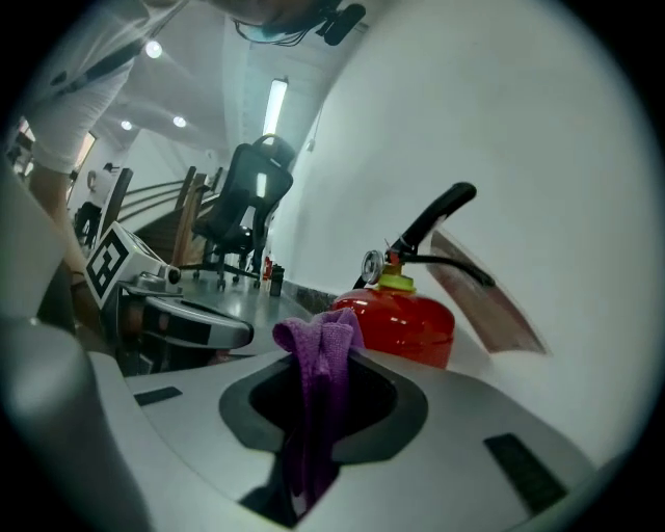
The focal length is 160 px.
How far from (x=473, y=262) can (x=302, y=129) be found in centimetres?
304.4

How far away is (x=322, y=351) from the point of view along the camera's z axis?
93mm

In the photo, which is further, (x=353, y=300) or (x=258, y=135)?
(x=258, y=135)

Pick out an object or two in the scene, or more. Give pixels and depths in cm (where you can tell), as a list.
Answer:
- extinguisher (400,321): 10.6 cm
- cloth (317,364): 9.0 cm
- office chair (243,207): 89.8 cm
- clear plastic tag (488,296)

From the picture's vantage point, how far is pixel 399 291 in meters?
0.133

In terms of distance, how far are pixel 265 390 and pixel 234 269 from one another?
4.213 ft

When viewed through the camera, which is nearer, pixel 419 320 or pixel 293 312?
pixel 419 320

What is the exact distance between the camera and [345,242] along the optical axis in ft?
1.362

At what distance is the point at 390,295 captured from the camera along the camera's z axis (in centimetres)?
12.7

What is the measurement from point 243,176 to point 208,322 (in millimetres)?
1033

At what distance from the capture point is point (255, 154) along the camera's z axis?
0.807 m

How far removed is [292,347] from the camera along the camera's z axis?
0.090 m

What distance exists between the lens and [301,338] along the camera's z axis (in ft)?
0.296

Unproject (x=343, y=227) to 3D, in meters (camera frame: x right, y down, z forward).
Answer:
(0.036, -0.113, 0.440)

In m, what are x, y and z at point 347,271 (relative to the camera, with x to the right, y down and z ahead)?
(0.041, 0.012, 0.383)

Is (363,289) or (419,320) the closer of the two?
(419,320)

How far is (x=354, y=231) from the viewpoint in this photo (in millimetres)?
382
